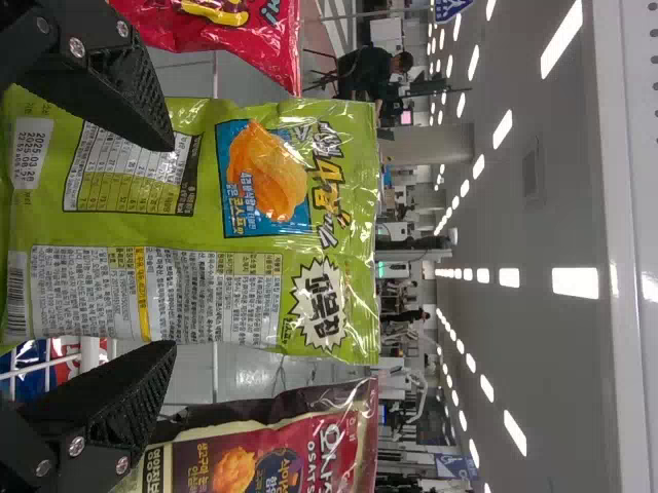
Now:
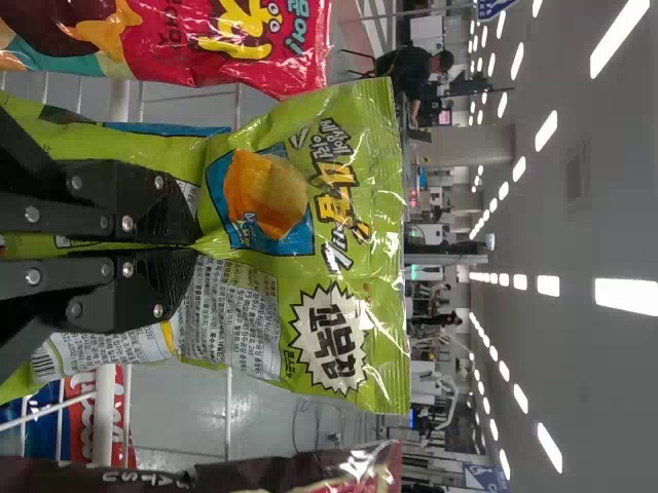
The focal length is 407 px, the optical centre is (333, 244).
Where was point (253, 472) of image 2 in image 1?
[243, 408]
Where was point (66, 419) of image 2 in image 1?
[53, 377]
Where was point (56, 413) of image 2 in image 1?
[43, 370]
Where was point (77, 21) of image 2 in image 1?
out of view
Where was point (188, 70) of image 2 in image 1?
[171, 33]
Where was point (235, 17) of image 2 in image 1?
out of view
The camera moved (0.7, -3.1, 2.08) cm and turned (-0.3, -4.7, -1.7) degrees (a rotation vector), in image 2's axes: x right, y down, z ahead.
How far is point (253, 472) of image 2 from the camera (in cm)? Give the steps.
In image 1: (243, 408)
Lens distortion: small
With the camera's turn undone = (243, 408) rotated by (0.3, 4.7, 1.7) degrees = (273, 401)
Disparity in y = 401 - 472 = -71 px
Pixels from centre = 401 - 244 = 157 px
Depth = (focal length * move down - pixels from centre * move ahead) / disparity = (407 * (-3.1) - 157 * 2.08) / (-71) = (-1261.7 - 326.56) / (-71) = -1588.26 / (-71) = 22.4 cm
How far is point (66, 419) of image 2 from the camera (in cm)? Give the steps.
In image 1: (53, 377)
Lens distortion: small
With the camera's turn undone = (53, 377) rotated by (0.3, 4.7, 1.7) degrees = (97, 361)
Disparity in y = 361 - 419 = -58 px
Pixels from centre = 361 - 244 = 117 px
Depth = (focal length * move down - pixels from centre * move ahead) / disparity = (407 * (-3.1) - 117 * 2.08) / (-58) = (-1261.7 - 243.36) / (-58) = -1505.06 / (-58) = 25.9 cm
